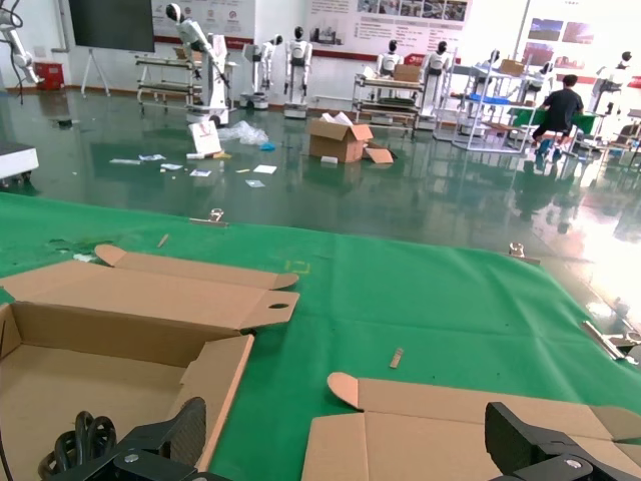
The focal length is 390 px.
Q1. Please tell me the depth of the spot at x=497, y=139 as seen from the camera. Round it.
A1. ~5.5 meters.

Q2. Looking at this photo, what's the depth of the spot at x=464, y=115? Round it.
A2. ~5.5 meters.

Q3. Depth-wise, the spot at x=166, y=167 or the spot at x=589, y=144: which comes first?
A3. The spot at x=166, y=167.

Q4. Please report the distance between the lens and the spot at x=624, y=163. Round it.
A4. ~5.3 meters.

